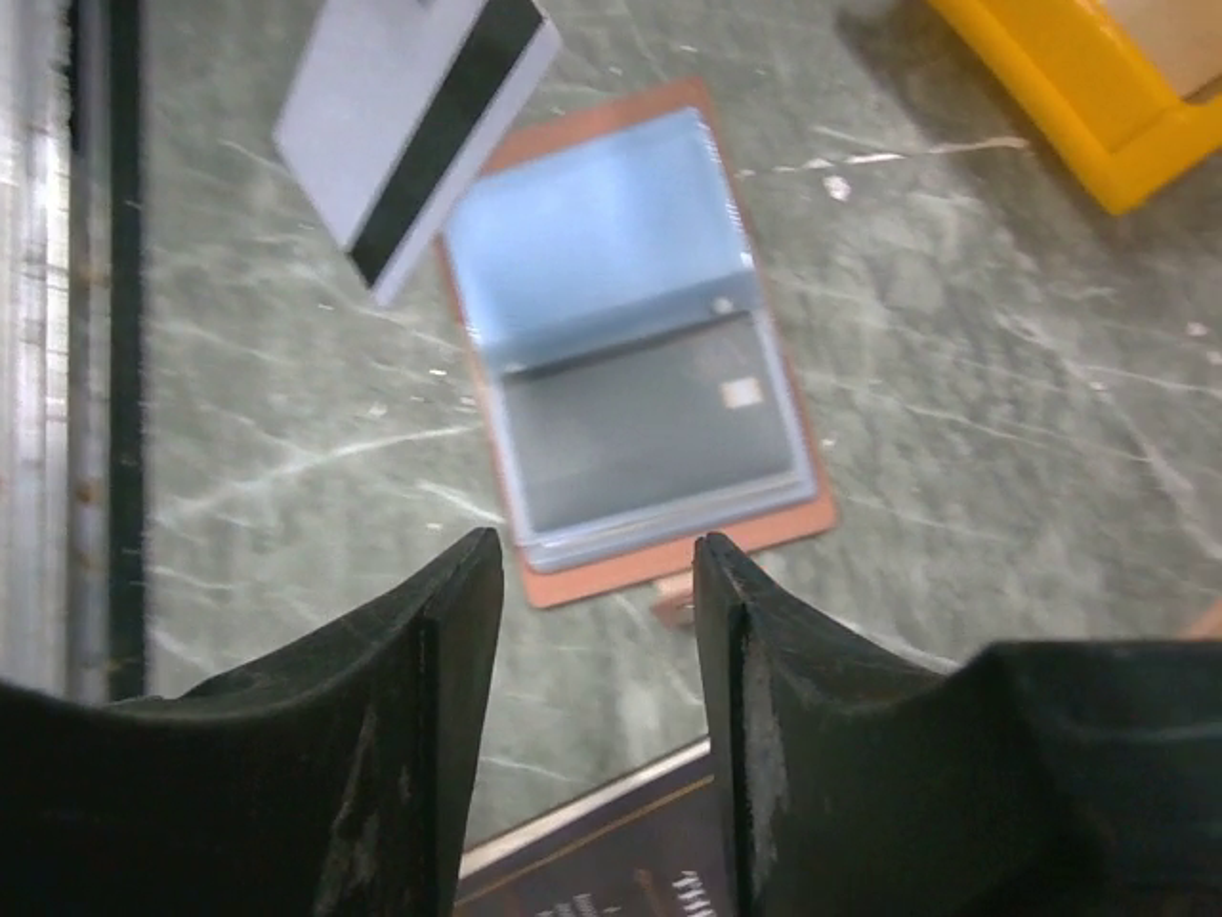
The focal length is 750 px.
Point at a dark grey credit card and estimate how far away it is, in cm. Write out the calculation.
Location: (650, 444)
Edge pixels: (517, 459), (773, 390)
Size in the image = sqrt((773 - 517)^2 + (459 - 390)^2) = 265 px
Physical size ≈ 8.5 cm
Distance from the camera = focal length * physical size / size in the image = 750 * 8.5 / 265 = 24.1 cm
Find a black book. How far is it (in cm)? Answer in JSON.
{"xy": [592, 860], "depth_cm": 22.6}
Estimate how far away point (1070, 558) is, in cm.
23.4
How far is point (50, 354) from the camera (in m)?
0.281
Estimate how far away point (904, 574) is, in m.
0.239
